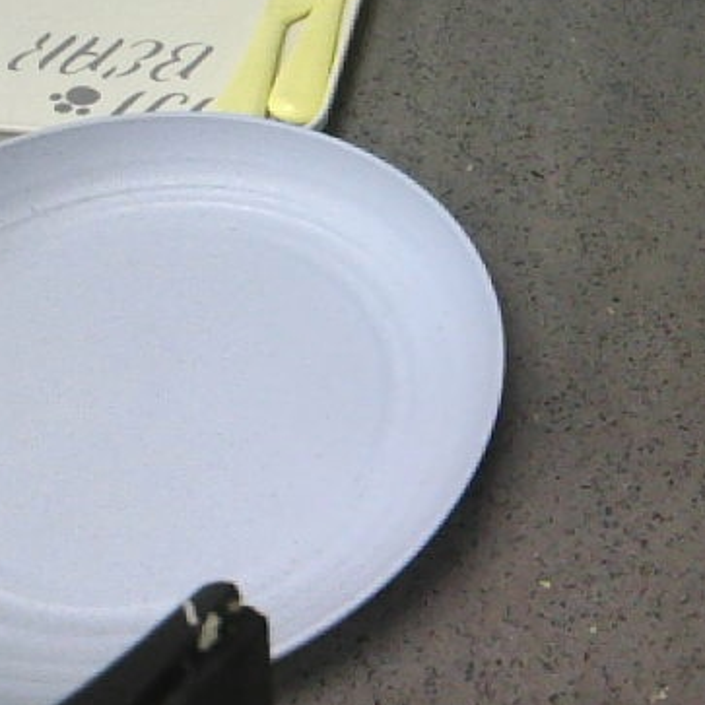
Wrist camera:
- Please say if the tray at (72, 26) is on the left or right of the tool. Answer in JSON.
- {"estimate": "left"}
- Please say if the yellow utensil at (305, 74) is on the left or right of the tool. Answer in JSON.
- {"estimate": "left"}
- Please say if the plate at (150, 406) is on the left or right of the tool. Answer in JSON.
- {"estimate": "left"}
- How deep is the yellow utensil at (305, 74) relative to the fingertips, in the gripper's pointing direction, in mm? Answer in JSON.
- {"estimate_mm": 329}
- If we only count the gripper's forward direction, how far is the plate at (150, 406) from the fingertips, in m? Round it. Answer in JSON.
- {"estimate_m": 0.19}
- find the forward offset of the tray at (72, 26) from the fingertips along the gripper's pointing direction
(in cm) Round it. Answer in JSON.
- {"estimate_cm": 36}
